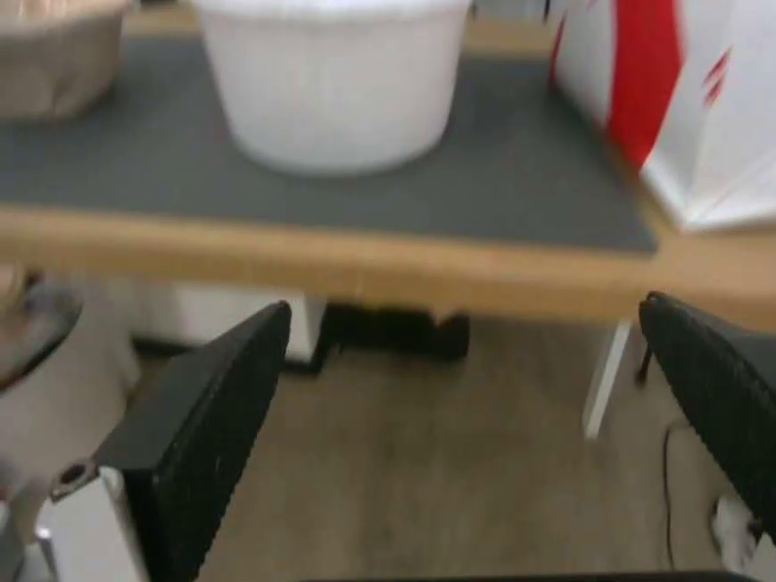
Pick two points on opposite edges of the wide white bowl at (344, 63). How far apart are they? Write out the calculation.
Actual span ≈ 18.0 cm
Edge pixels: (210, 62), (456, 65)
Span in the image = sqrt((456 - 210)^2 + (65 - 62)^2) = 246 px
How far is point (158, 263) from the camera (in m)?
0.263
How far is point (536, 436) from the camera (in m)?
1.181
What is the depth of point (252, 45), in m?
0.274
